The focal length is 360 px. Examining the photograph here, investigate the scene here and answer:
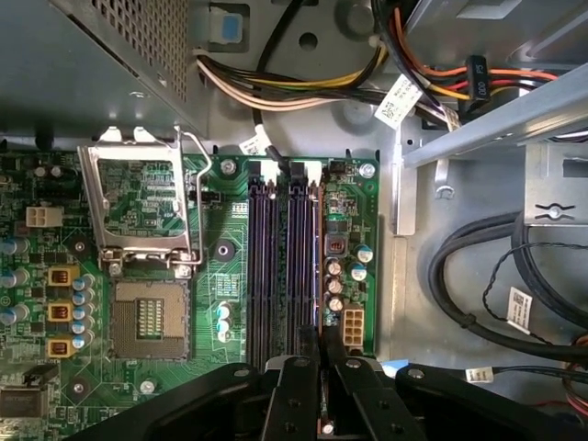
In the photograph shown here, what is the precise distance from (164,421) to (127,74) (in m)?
0.092

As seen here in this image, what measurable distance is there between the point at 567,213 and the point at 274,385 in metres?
0.137

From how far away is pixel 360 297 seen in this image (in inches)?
7.54

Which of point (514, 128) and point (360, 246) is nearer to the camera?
point (514, 128)

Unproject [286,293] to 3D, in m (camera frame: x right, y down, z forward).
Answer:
(-0.004, 0.035, 0.185)

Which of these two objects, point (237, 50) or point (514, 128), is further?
point (237, 50)

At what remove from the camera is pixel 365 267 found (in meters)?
0.189

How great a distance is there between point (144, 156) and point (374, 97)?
11.6 centimetres

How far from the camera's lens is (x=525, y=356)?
0.207m

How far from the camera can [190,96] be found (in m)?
0.164

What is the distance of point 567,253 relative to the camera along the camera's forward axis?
20.5 centimetres

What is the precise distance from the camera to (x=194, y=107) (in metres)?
0.171

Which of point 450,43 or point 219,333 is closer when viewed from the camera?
point 450,43

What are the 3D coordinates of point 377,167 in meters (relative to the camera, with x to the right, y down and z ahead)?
(0.043, -0.030, 0.191)

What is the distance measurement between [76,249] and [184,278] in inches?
2.31

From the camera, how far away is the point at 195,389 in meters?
0.093

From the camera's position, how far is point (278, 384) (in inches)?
3.96

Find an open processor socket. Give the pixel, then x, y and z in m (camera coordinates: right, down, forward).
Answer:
(152, 317), at (-0.075, 0.049, 0.190)
